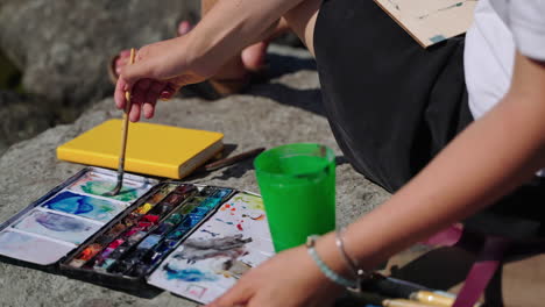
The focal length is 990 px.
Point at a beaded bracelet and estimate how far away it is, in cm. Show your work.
Location: (327, 269)
Opposite edges: (306, 238), (352, 290)
Apparent span = √((352 - 306)² + (290 - 238)²) = 69 px
True span ≈ 6.1 cm
Depth = focal length × true span / apparent span = 990 × 6.1 / 69 = 87.5 cm
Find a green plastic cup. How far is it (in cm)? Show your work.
Location: (297, 192)
Opposite edges: (297, 143), (297, 244)
Apparent span = 244 - 143 = 101 px
True span ≈ 10.1 cm
Depth = focal length × true span / apparent span = 990 × 10.1 / 101 = 99.0 cm
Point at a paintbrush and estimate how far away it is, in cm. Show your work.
Location: (122, 138)
Opposite edges: (117, 194), (133, 48)
Apparent span = √((133 - 117)² + (194 - 48)²) = 147 px
True span ≈ 17.9 cm
Depth = focal length × true span / apparent span = 990 × 17.9 / 147 = 120.6 cm
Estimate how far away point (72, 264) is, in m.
1.038
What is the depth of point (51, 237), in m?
1.090
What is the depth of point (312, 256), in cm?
88.4
